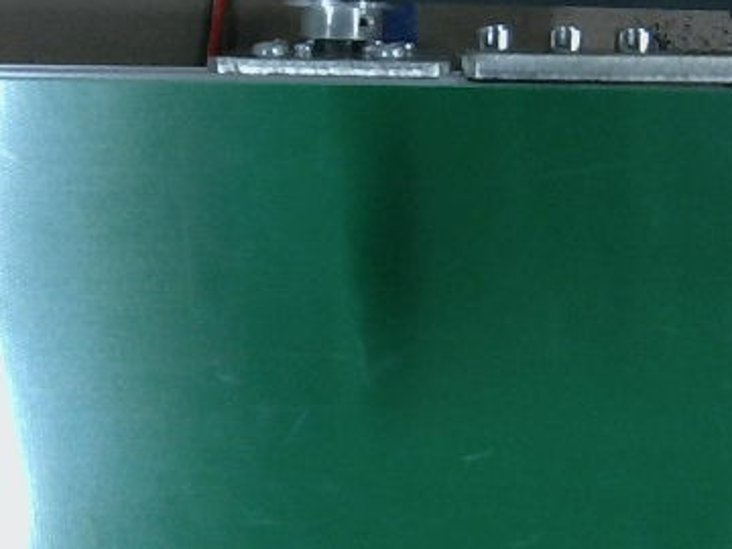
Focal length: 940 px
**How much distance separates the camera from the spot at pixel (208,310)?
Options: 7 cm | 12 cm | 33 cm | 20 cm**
20 cm

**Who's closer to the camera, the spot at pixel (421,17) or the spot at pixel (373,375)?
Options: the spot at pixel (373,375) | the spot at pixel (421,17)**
the spot at pixel (373,375)

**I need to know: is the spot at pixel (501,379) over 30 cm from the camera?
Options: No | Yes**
No

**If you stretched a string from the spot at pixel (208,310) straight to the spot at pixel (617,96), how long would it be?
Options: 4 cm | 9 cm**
9 cm

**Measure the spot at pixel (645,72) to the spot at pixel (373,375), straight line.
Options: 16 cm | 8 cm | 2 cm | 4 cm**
8 cm

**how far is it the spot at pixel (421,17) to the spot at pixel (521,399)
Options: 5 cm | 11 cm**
11 cm

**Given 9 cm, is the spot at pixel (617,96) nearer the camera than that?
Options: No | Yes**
No

